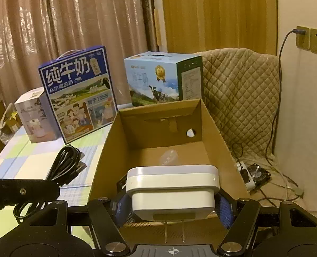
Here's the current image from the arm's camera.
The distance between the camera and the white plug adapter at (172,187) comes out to 4.3 in.
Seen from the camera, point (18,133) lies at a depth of 31.0 in.
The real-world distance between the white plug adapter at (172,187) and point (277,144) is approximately 37.8 in.
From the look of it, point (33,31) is 52.3 in from the camera.
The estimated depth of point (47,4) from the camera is 47.6 in.
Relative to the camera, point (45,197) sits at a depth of 5.8 in.
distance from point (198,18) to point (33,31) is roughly 58.1 in
